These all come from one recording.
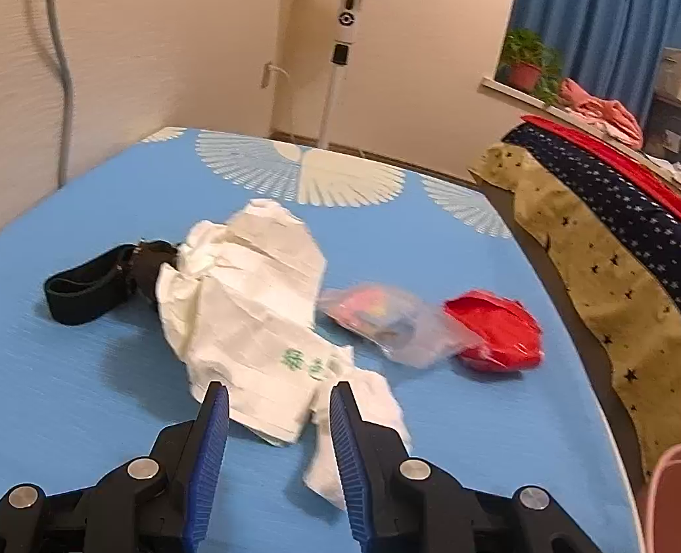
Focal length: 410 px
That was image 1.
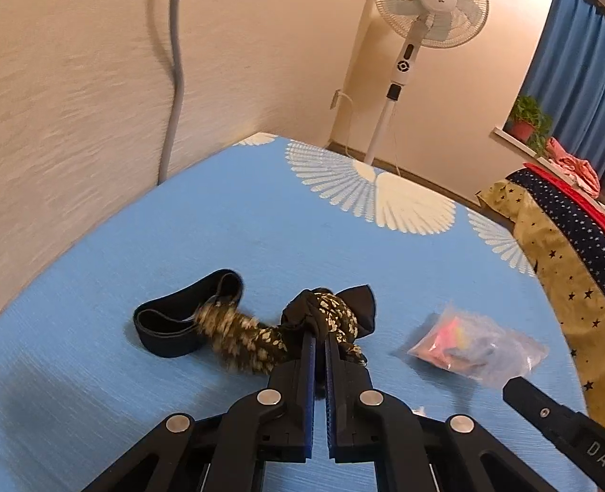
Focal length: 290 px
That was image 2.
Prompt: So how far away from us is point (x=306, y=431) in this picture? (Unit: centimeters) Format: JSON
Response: {"result_cm": 6.3}

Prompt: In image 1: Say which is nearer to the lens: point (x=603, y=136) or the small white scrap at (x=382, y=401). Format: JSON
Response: {"result": "small white scrap at (x=382, y=401)"}

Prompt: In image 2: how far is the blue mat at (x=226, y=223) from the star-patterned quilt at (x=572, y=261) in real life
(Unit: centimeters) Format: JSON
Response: {"result_cm": 69.5}

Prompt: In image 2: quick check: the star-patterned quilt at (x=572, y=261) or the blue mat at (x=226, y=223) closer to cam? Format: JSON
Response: {"result": "blue mat"}

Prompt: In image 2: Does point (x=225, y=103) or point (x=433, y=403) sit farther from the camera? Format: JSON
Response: {"result": "point (x=225, y=103)"}

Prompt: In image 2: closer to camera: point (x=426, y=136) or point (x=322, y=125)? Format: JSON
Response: {"result": "point (x=322, y=125)"}

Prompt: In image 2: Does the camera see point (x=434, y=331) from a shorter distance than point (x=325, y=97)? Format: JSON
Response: {"result": true}

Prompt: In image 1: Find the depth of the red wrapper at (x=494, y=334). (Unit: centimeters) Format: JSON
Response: {"result_cm": 25.1}

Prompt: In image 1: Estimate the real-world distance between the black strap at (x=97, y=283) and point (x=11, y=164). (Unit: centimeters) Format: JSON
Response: {"result_cm": 14.3}

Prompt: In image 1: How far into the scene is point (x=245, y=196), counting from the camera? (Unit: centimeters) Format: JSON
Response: {"result_cm": 37.8}

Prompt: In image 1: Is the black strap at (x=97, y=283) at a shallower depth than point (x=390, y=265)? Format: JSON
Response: {"result": true}

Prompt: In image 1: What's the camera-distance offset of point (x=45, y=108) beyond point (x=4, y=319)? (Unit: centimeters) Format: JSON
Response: {"result_cm": 7.1}

